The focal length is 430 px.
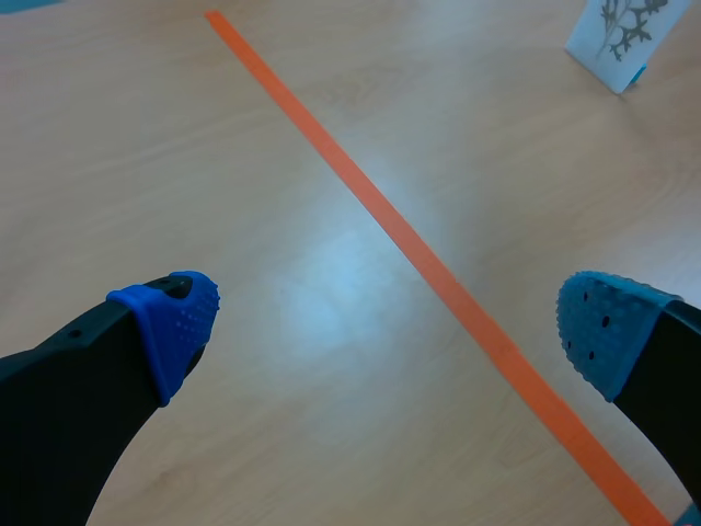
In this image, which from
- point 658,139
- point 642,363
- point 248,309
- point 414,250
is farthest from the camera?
point 658,139

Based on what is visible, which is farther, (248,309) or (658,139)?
(658,139)

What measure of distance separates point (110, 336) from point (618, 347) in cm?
10.1

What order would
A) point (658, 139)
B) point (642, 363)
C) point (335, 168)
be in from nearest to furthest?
point (642, 363) → point (335, 168) → point (658, 139)

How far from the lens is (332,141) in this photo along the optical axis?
1.193 ft

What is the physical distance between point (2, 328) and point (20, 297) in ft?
0.07

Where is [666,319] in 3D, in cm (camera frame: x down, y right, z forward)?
(0.9, 5.8, 7.9)

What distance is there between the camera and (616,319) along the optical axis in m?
0.09

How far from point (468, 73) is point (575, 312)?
37.5 centimetres

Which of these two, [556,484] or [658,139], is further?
[658,139]

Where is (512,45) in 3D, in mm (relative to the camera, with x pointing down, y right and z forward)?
(-232, 162, 438)

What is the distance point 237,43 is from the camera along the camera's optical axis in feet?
1.38

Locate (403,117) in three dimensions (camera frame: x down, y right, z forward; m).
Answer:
(-0.136, 0.044, 0.381)

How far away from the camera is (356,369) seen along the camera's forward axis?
270mm

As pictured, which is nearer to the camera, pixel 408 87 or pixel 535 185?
pixel 535 185

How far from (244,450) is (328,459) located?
0.05m

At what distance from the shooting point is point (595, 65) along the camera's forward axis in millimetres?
428

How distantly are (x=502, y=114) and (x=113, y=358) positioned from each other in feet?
1.29

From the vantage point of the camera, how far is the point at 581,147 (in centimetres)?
37.5

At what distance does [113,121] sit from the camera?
36.3 centimetres

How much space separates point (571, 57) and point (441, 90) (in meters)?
0.15

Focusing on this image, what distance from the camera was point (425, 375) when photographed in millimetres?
271

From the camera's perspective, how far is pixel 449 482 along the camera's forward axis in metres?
0.24
